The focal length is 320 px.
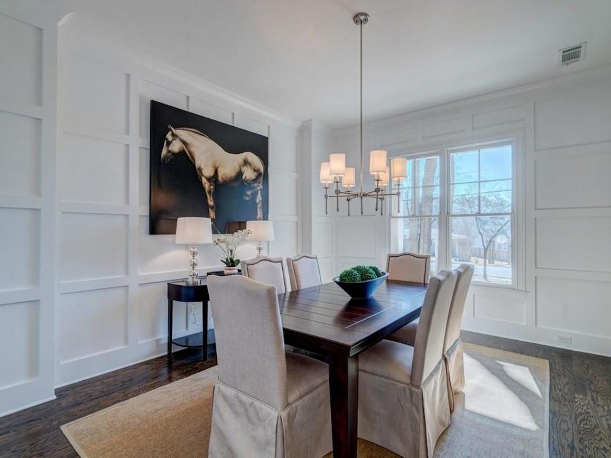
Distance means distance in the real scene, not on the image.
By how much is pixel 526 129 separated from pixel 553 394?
2.77 meters

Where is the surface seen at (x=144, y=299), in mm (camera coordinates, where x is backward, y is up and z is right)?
(-3056, -680, -1568)

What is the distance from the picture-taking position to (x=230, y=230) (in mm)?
3808

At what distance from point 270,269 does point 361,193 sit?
1.05m

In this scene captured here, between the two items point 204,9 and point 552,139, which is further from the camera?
point 552,139

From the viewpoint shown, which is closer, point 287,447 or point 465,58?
point 287,447

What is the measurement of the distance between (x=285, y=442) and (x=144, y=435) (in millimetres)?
1036

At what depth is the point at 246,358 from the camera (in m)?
1.58

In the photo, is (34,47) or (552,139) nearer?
(34,47)

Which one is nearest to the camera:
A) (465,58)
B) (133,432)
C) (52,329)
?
(133,432)

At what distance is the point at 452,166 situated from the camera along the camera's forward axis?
169 inches

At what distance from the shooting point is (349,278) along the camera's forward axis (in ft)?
7.58

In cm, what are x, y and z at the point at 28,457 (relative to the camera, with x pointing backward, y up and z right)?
(-172, -126, -153)

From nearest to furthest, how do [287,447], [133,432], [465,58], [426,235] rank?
[287,447], [133,432], [465,58], [426,235]

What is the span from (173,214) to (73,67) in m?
1.46

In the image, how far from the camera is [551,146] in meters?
3.62

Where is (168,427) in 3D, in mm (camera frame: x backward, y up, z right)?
(-2019, -1265, -875)

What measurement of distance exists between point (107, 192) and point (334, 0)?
2420 millimetres

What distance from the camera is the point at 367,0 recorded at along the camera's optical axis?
2.30 metres

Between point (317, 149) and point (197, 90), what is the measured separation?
6.81ft

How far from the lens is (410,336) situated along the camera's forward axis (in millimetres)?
2475

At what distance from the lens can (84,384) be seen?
2.53 m

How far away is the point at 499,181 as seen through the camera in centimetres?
397
